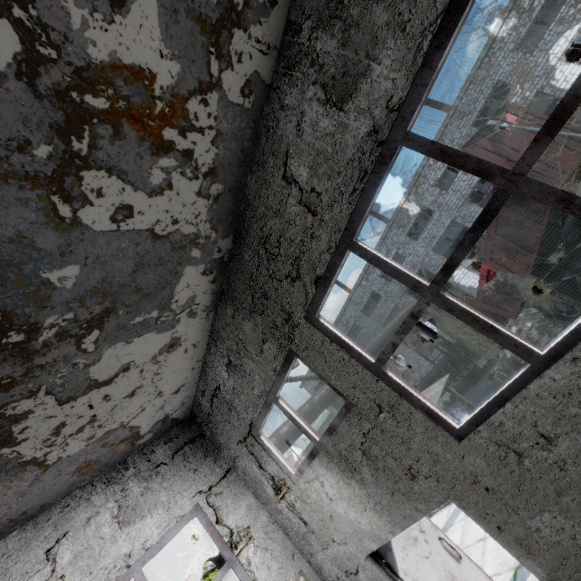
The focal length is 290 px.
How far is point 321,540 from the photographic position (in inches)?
221

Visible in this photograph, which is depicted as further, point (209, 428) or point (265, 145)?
point (209, 428)

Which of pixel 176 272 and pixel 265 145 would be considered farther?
pixel 176 272

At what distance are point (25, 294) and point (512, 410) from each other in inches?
206

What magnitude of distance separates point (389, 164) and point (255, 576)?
7.63m

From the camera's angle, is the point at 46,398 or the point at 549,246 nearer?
the point at 46,398

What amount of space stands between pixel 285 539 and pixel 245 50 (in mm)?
8694

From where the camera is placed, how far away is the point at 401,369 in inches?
1905

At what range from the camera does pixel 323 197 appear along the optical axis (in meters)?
3.73

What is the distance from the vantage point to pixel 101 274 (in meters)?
3.56

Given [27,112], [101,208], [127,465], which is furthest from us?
[127,465]

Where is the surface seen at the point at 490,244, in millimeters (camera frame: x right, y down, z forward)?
(6767, -1550, 9820)

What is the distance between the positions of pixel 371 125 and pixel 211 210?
241cm

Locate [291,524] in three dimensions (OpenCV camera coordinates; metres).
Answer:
(0.03, 4.92, 6.11)

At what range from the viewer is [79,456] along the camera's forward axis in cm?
529

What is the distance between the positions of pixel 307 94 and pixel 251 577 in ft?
27.2

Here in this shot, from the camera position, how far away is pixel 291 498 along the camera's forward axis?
19.3 ft

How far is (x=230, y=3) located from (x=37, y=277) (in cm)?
342

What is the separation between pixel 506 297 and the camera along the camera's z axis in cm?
1084

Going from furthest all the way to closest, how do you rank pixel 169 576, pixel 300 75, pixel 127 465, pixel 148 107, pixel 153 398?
pixel 169 576
pixel 127 465
pixel 153 398
pixel 300 75
pixel 148 107

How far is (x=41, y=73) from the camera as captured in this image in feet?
7.32

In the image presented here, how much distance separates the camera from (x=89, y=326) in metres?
3.86

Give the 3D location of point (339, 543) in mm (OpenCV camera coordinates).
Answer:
(902, 4610, 5297)
